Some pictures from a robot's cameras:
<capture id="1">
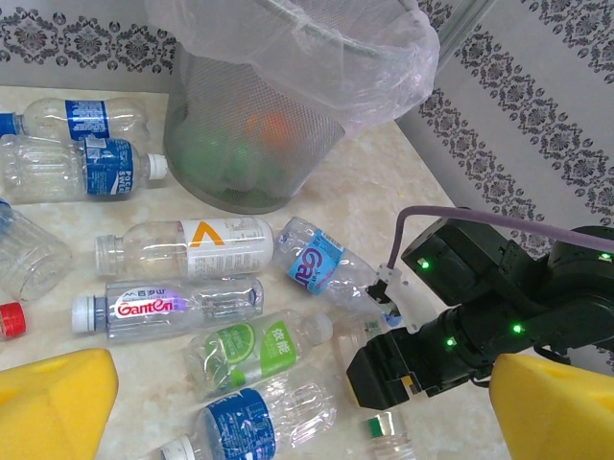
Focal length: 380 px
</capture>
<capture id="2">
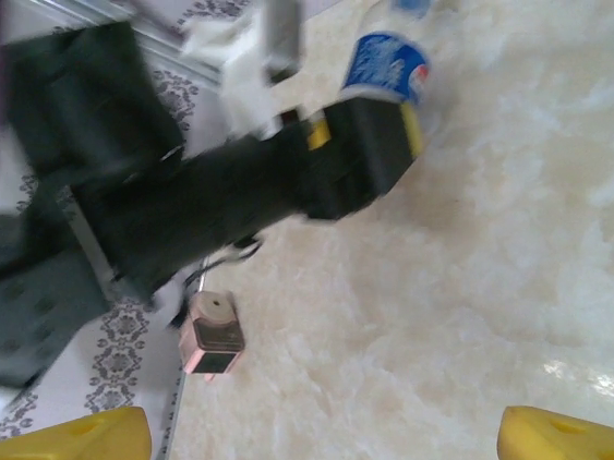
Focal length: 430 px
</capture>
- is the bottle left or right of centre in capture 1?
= left
